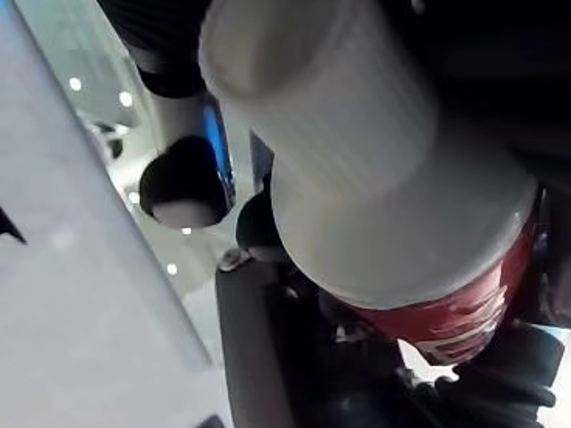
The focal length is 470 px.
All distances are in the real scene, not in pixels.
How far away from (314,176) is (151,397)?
2.360 ft

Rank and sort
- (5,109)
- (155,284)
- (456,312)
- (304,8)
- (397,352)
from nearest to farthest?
(304,8)
(456,312)
(397,352)
(5,109)
(155,284)

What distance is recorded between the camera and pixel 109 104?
0.579 metres

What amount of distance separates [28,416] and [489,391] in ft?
2.083

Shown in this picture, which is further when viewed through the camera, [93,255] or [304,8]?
[93,255]

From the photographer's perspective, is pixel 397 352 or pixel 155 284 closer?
pixel 397 352

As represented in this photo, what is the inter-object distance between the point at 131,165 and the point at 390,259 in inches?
22.78

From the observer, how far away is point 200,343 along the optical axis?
726mm

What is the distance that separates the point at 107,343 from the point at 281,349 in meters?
0.586

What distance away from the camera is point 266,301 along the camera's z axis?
128 millimetres

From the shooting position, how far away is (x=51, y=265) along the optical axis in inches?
22.86

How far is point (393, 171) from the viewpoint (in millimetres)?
62

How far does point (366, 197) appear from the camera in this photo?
0.212 feet

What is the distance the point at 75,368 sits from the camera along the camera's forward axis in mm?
618

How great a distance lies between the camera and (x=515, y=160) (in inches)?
2.43

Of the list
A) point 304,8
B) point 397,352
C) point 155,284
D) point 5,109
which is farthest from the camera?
point 155,284

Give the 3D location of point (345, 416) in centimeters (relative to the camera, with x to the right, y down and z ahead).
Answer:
(1.5, 5.0, 10.9)

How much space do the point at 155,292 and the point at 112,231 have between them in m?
0.105

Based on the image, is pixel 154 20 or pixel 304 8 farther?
pixel 154 20

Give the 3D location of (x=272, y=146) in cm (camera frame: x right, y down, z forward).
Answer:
(-0.1, -0.8, 6.3)

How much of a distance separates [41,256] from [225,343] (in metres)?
0.512

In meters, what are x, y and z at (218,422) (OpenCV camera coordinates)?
(-0.118, 0.364, 0.790)

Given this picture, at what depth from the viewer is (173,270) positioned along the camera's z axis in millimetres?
672
